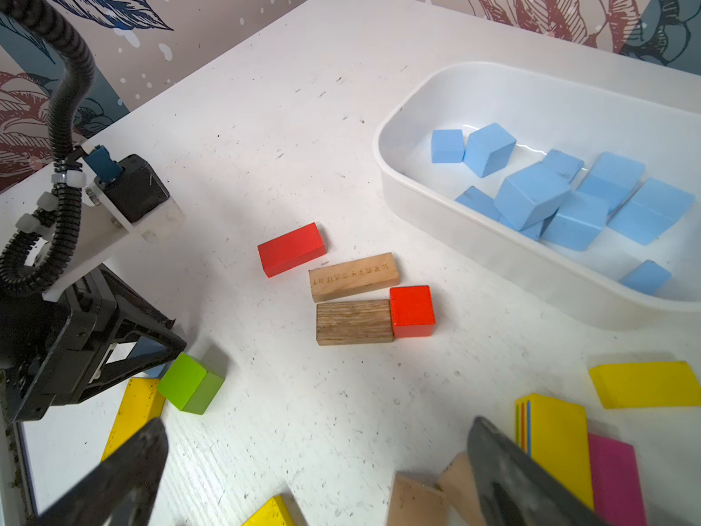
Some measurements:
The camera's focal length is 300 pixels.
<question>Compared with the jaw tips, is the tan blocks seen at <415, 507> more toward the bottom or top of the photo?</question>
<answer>bottom</answer>
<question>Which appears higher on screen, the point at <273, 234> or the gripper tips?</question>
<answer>the point at <273, 234></answer>
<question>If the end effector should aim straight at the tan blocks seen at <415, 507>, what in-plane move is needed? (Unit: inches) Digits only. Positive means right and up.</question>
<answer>[2.1, -3.9]</answer>
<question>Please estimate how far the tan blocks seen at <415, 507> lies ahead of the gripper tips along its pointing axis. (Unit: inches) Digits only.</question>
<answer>1.2</answer>
